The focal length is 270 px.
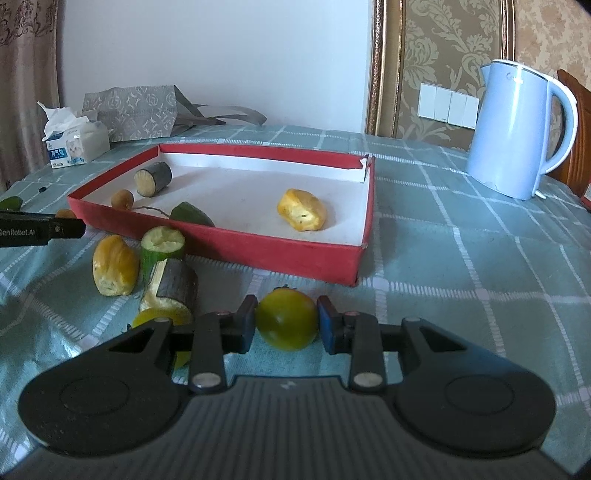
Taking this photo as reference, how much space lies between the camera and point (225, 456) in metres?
0.04

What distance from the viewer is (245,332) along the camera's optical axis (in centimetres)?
9.3

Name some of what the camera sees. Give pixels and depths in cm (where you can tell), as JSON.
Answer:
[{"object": "dark-skinned chunk", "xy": [172, 288], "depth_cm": 14.4}, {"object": "pale blue kettle", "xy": [517, 129]}, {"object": "green cucumber chunk", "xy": [163, 246], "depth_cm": 17.4}, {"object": "yellow-green tomato", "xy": [286, 323], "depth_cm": 12.2}]

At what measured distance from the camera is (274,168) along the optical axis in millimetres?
354

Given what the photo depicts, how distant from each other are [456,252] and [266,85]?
706mm

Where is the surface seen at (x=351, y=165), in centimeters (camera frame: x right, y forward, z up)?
(7.8, 32.9, 8.7)

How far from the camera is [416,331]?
3.04 inches

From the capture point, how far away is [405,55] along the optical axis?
52.7 centimetres

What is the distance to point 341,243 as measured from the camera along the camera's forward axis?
0.23 meters

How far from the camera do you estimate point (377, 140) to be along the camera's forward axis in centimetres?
55.8

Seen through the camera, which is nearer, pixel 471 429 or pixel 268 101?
pixel 471 429

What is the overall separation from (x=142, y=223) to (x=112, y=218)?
0.05m

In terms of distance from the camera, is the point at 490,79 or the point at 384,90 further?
the point at 384,90

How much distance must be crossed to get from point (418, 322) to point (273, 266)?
0.421ft

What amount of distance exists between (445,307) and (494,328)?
4.5 centimetres

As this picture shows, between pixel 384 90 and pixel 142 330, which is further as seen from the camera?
pixel 384 90

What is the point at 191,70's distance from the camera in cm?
72.0

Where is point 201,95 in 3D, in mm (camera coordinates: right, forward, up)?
(-276, 762, 445)
